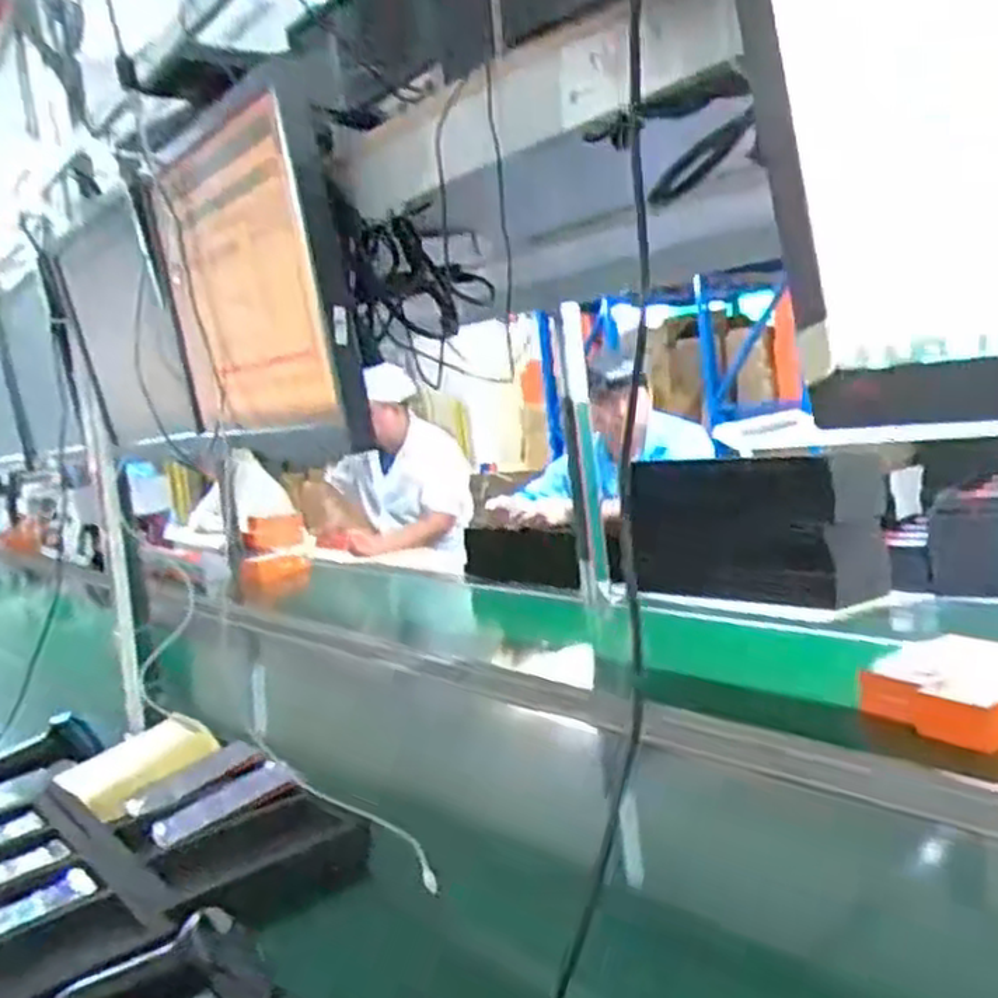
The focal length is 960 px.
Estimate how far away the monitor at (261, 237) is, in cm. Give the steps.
Edge pixels: (231, 89), (320, 465)
True size ~ 36.5 cm
Apparent size = sqrt((320 - 231)**2 + (465 - 89)**2) = 386 px
Depth = focal length * true size / apparent size = 960 * 36.5 / 386 = 90.8 cm
